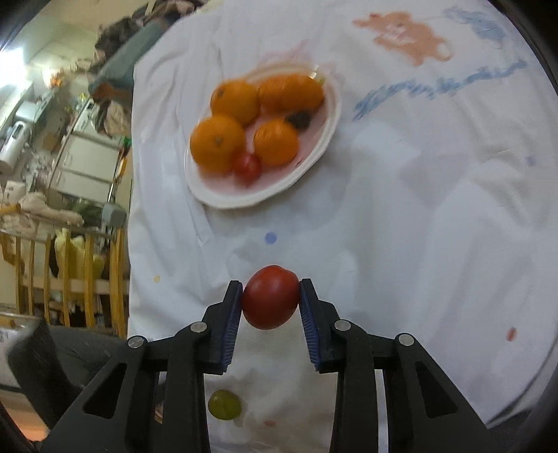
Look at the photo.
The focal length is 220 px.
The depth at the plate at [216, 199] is 21 centimeters.
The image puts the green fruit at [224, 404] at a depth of 15 centimeters.
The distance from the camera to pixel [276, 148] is 18 centimeters.
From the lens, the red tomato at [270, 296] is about 11 centimeters away.
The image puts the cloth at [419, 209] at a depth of 12 centimeters.
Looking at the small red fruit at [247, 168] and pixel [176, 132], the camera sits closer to the small red fruit at [247, 168].
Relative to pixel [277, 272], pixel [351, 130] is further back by 4 centimeters.
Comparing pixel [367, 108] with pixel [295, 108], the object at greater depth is pixel [295, 108].
